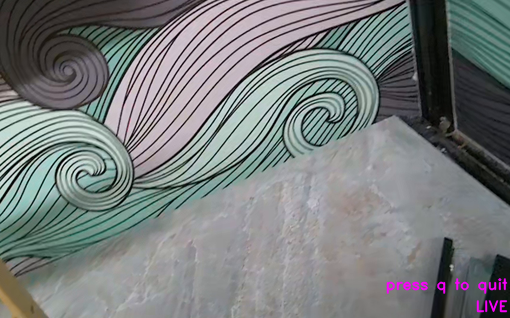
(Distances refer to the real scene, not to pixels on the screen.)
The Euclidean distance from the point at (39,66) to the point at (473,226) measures 491mm.
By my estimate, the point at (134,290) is 460mm from the camera.
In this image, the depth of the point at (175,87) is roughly 516mm.
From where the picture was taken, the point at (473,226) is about 408mm away.
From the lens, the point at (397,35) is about 552mm away.
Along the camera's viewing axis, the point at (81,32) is 456mm out.
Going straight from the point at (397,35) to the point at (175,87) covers 294mm.
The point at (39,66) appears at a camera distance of 462mm.
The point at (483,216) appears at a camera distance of 414mm.
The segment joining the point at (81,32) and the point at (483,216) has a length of 459mm.
